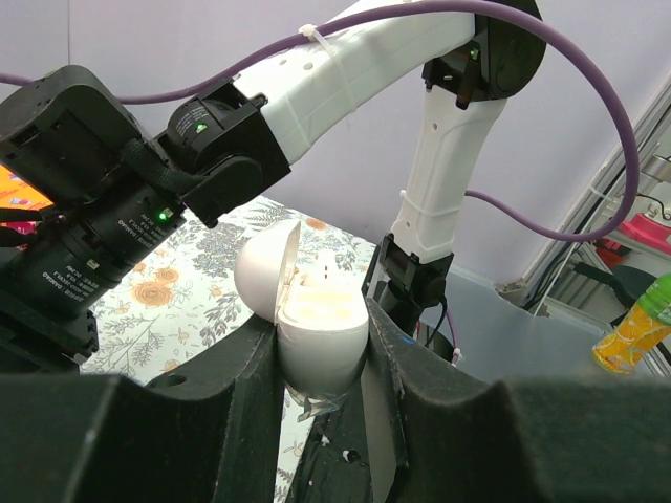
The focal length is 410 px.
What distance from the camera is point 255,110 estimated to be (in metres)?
0.265

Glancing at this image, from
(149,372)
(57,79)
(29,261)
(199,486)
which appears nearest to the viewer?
(199,486)

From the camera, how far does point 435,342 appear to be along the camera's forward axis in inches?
23.83

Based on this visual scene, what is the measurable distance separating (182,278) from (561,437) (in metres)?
0.546

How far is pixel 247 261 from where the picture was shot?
0.383ft

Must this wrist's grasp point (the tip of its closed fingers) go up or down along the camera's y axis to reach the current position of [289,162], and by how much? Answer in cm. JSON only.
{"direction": "up", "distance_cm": 8.5}

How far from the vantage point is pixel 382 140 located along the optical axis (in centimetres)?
76.0

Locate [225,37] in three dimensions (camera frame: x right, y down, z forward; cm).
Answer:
(-18.5, -39.7, 74.3)

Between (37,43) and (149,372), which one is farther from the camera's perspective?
(37,43)

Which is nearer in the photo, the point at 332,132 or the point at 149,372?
the point at 149,372

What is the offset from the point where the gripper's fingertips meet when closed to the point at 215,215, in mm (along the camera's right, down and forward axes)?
(-75, -45, 130)

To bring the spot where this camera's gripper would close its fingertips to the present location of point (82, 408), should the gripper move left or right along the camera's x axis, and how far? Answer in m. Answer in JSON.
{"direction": "left", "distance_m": 0.018}

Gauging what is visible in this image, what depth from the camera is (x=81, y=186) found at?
23.9 cm

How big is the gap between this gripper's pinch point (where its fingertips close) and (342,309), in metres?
0.036

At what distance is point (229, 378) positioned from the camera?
3.00 inches

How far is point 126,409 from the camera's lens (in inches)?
1.35

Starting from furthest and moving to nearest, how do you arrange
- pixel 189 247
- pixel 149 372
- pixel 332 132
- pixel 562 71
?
pixel 332 132
pixel 562 71
pixel 189 247
pixel 149 372

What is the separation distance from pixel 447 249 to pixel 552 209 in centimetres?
37.7

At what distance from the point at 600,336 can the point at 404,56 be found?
29.07 inches

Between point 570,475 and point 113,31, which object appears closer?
point 570,475

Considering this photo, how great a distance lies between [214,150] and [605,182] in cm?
68.2

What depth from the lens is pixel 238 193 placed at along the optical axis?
278 millimetres

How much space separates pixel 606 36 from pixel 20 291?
2.603 feet

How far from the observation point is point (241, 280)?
0.117 metres

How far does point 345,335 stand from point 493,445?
72mm

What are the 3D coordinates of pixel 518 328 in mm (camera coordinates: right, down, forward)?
(334, 128, 715)

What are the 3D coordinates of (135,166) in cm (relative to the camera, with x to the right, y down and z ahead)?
(-11.7, -5.5, 25.1)
